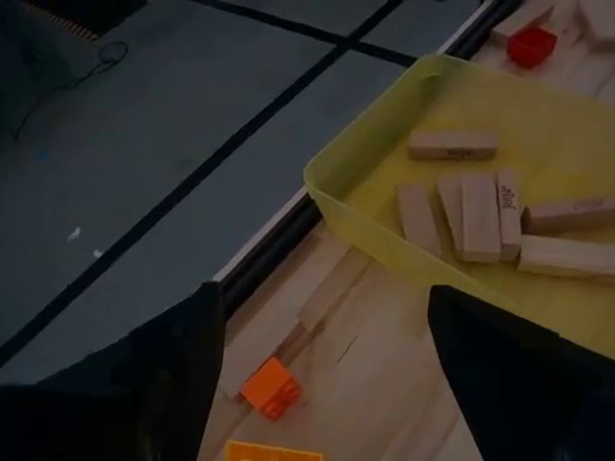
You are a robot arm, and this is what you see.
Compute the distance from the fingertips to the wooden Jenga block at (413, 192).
26.5cm
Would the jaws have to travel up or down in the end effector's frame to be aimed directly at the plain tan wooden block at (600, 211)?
down
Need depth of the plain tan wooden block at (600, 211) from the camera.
30.0cm
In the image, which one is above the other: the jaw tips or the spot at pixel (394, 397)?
the jaw tips
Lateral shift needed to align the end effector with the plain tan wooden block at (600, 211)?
21.0cm right
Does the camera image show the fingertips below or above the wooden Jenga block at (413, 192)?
below
